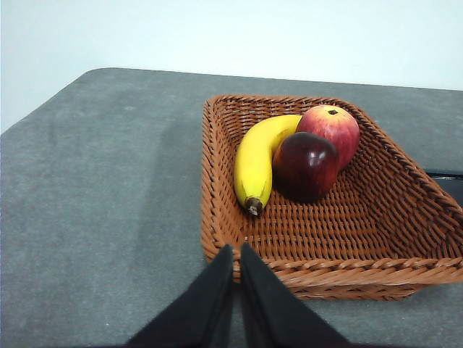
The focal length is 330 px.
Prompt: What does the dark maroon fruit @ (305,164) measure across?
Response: 0.060 m

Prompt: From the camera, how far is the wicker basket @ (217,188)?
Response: 0.243 m

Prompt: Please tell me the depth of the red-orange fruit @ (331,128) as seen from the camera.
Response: 0.337 m

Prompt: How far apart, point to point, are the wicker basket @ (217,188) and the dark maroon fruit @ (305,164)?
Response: 0.098 m

